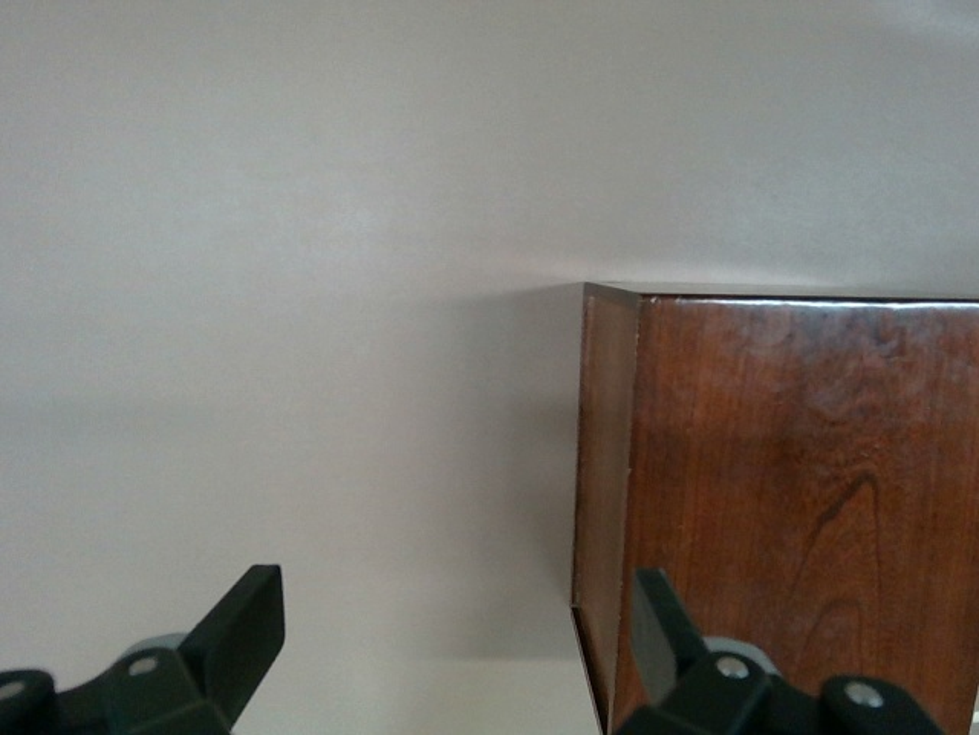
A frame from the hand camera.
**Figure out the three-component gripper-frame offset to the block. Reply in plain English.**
The end effector reaches the block with its fingertips after moving 0.195 meters to the right, 0.000 meters up and 0.218 meters forward.

